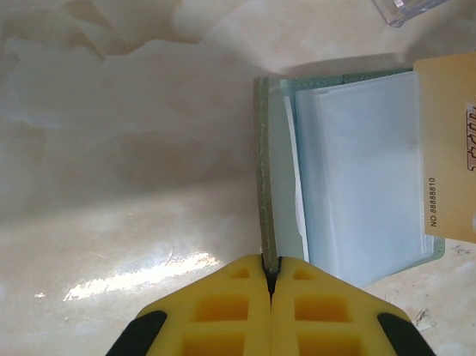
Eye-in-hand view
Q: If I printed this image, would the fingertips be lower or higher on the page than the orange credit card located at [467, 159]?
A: Lower.
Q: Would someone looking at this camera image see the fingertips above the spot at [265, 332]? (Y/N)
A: Y.
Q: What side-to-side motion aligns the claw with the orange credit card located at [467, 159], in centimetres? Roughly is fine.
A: 9 cm right.
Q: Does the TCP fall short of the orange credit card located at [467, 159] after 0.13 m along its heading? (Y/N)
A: N
